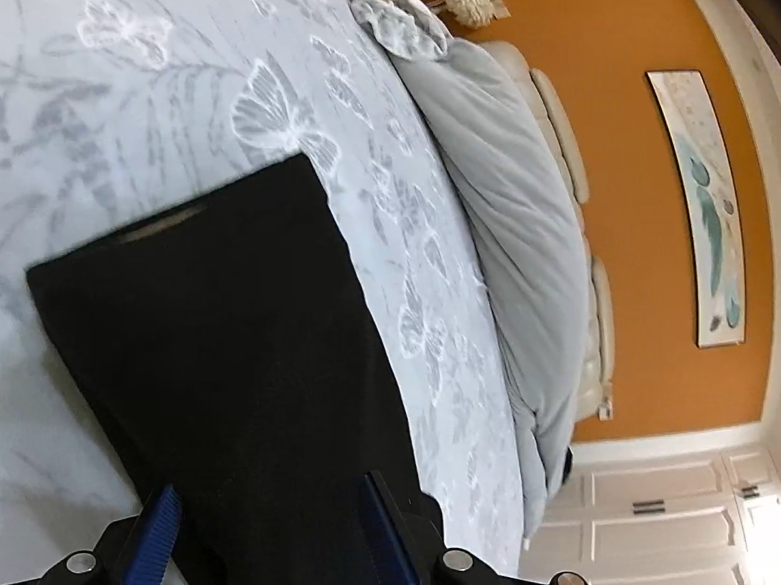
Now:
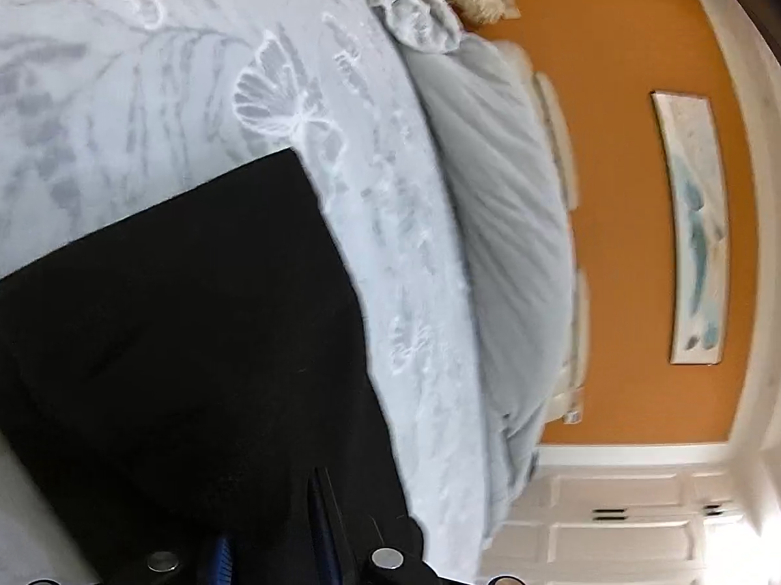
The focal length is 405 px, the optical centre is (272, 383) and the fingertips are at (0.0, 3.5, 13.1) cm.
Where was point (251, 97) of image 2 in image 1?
[247, 117]
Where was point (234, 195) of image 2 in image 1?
[249, 194]
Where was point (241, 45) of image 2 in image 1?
[235, 74]
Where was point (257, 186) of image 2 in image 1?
[270, 186]
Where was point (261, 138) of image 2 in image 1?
[258, 151]
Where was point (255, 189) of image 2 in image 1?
[268, 189]
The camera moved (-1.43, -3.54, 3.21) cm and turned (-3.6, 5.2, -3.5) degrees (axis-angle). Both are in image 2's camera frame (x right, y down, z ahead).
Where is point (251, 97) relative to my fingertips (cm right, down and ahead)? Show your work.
Same point in image 1: (247, 117)
Lens distortion: too large to triangulate
Depth ≈ 19.2 cm
Right of the camera ≈ -1.2 cm
Down from the camera ≈ -16.6 cm
Offset = (right, down, depth) − fingertips = (-1.2, -16.6, 19.2) − (0.0, 3.5, 13.1) = (-1.2, -20.1, 6.1) cm
If I closed now, would that point be between the fingertips? no
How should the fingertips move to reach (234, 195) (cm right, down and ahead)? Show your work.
Same point in image 1: (249, 194)
Lens distortion: too large to triangulate
Depth ≈ 16.7 cm
Right of the camera ≈ -1.7 cm
Down from the camera ≈ -8.4 cm
Offset = (right, down, depth) − fingertips = (-1.7, -8.4, 16.7) − (0.0, 3.5, 13.1) = (-1.7, -11.9, 3.6) cm
If I closed now, would that point be between the fingertips? no
